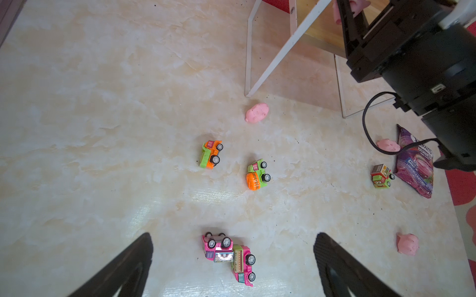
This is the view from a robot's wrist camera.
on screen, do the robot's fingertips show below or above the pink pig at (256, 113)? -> below
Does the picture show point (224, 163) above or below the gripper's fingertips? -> above
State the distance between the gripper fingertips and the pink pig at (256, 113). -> roughly 262 millimeters
